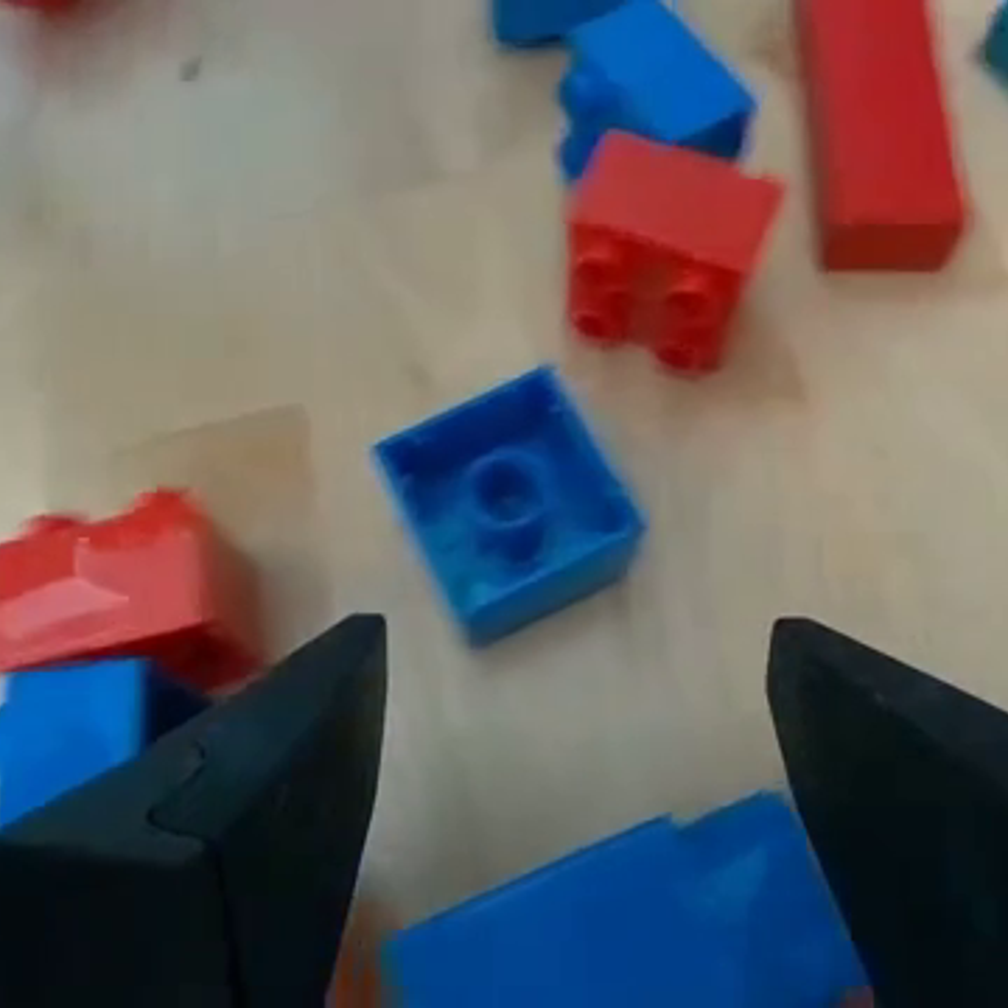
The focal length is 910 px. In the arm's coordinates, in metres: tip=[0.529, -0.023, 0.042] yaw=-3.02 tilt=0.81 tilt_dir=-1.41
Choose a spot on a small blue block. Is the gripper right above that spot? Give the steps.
Small blue block: at (508, 505)
Going straight down, the gripper lands at: (575, 743)
Gap right in the picture ≈ -0.010 m
Gap up in the picture ≈ 0.033 m
Picture right, in the arm's axes = (cos(yaw), sin(yaw)) = (cos(-3.02), sin(-3.02)) = (-0.993, -0.121)
Picture up, in the arm's axes = (-sin(yaw), cos(yaw)) = (0.121, -0.993)
Move = gap right * picture right + gap up * picture up = -0.010 * (-0.993, -0.121) + 0.033 * (0.121, -0.993) = (0.014, -0.032) m
Target = tip + move = (0.529, -0.023) + (0.014, -0.032) = (0.543, -0.055) m
Length of the move = sqrt(0.014^2 + (-0.032)^2) = 0.035 m
Lined up (within 0.02 m)? 0.035 >= 0.02, so no
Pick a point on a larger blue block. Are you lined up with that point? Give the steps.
Larger blue block: at (620, 911)
Going straight down, the gripper lands at: (575, 743)
Gap right in the picture ≈ 0.004 m
Gap up in the picture ≈ -0.027 m
Picture right, in the arm's axes = (cos(yaw), sin(yaw)) = (cos(-3.02), sin(-3.02)) = (-0.993, -0.121)
Picture up, in the arm's axes = (-sin(yaw), cos(yaw)) = (0.121, -0.993)
Move = gap right * picture right + gap up * picture up = 0.004 * (-0.993, -0.121) + (-0.027) * (0.121, -0.993) = (-0.007, 0.026) m
Target = tip + move = (0.529, -0.023) + (-0.007, 0.026) = (0.522, 0.003) m
Length of the move = sqrt((-0.007)^2 + 0.026^2) = 0.027 m
Lined up (within 0.02 m)? 0.027 >= 0.02, so no
